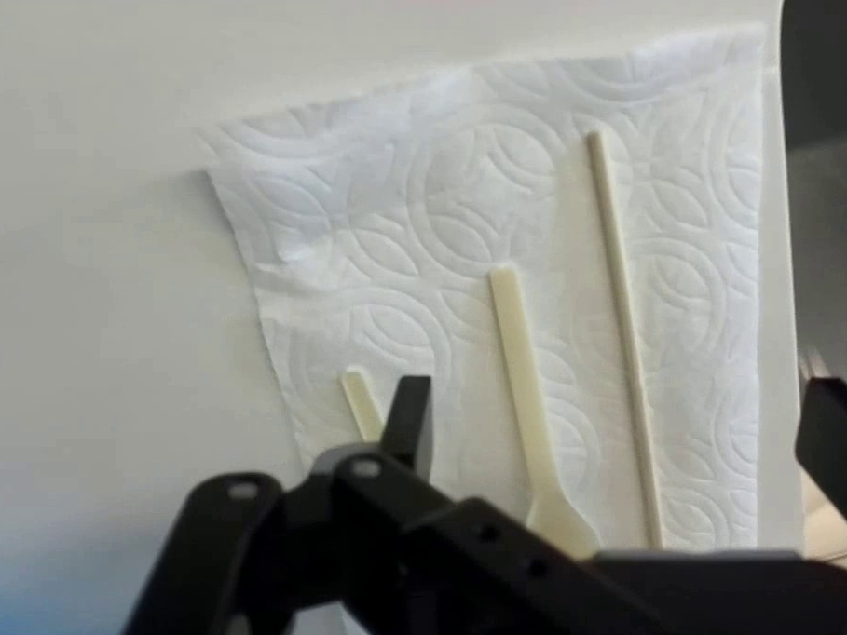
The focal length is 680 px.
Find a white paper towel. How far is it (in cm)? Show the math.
Pixel: (403, 187)
Endpoints: (251, 280), (756, 288)
Span in pixels = sqrt((756 - 251)^2 + (288 - 280)^2) = 505 px
Actual span ≈ 18.1 cm
Distance from the camera = focal length * actual span / span in pixels = 680 * 18.1 / 505 = 24.4 cm
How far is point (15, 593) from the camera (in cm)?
26.6
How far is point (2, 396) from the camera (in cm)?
23.6
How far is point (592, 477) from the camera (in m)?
0.278
